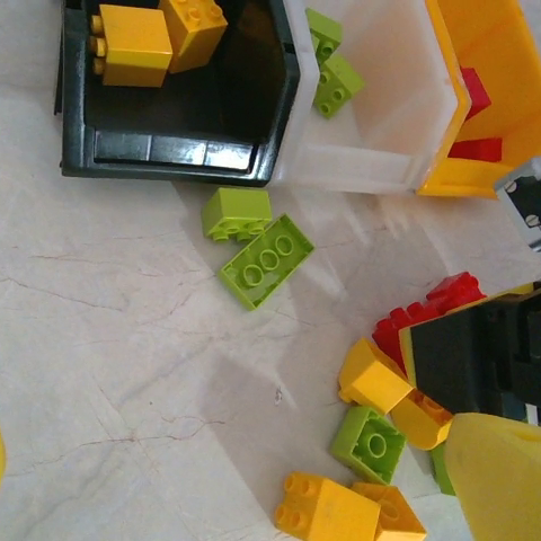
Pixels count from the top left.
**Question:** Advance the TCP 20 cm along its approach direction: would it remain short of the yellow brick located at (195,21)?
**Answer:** Yes.

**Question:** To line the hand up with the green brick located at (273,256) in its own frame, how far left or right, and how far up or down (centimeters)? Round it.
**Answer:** Right by 3 cm / down by 4 cm.

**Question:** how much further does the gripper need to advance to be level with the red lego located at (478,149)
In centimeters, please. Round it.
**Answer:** About 30 cm.

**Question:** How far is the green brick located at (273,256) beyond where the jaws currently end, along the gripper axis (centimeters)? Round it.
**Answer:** About 19 cm.

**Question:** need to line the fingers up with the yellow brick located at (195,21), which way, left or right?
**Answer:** Left.

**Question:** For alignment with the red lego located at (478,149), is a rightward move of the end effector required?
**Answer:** Yes.

